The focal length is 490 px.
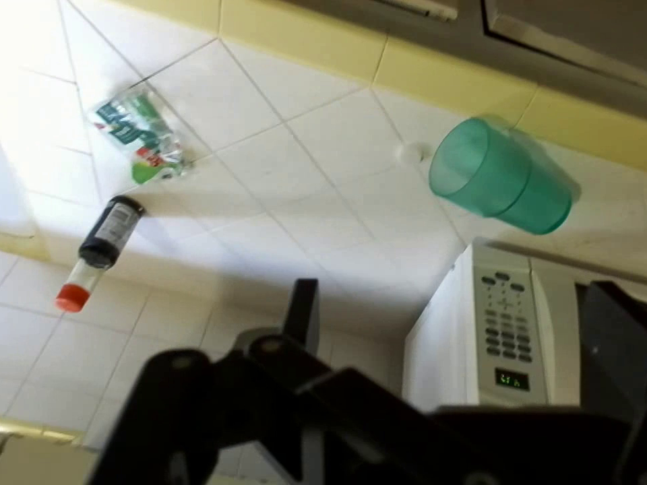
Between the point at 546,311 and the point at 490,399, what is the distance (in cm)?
13.3

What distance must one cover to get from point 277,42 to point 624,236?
474 millimetres

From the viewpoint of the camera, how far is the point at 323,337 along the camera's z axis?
2.903 feet

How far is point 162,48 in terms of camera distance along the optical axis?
1.668 feet

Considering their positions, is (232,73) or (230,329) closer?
(232,73)

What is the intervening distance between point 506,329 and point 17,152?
2.146 feet

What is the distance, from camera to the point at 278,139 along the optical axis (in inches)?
22.67

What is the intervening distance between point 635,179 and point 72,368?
80.7 centimetres

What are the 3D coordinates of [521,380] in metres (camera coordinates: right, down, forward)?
(0.211, 0.146, 0.511)

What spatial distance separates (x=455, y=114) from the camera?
0.50 meters

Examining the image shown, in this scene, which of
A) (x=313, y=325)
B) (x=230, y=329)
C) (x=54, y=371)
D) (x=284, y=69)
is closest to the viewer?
(x=313, y=325)

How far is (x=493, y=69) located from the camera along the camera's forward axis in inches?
18.24

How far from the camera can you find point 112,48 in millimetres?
521

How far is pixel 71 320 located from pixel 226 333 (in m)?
0.24

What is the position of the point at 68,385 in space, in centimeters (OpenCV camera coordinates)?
(-37.6, 21.2, 75.9)

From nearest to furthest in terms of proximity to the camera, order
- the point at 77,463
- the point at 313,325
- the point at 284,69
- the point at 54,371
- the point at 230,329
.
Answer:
the point at 313,325
the point at 77,463
the point at 284,69
the point at 54,371
the point at 230,329

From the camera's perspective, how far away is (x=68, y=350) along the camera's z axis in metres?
0.79

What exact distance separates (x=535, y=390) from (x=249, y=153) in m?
0.42

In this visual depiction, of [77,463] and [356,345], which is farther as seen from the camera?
[356,345]

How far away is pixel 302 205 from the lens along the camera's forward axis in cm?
65.6

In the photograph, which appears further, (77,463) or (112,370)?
(112,370)

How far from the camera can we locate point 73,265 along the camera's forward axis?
0.87 m

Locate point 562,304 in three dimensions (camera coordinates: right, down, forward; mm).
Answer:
(280, 72, 562)
